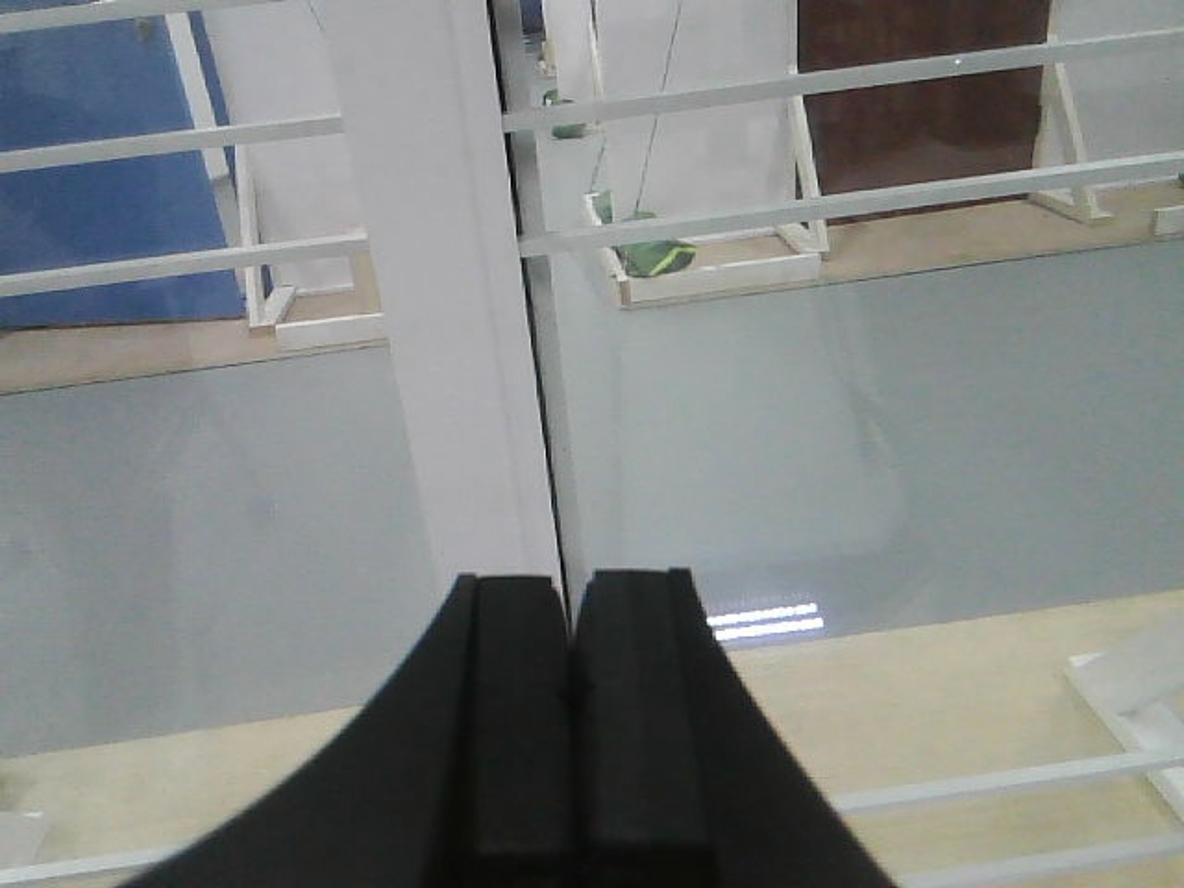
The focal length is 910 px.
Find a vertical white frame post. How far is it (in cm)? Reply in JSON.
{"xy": [413, 60], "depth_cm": 44.8}
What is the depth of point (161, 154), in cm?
50.0
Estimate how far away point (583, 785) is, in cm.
7.8
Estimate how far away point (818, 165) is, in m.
0.50
